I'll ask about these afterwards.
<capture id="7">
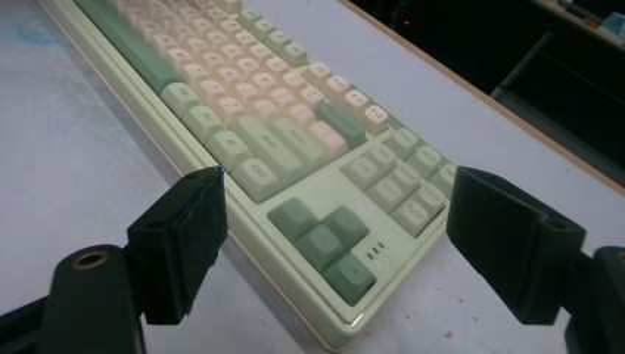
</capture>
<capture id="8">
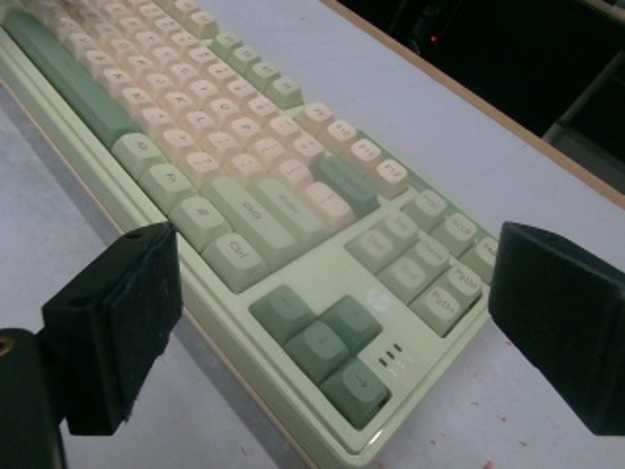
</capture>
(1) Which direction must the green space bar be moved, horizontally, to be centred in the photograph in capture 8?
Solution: Right
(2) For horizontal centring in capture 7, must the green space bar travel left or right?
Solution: Right
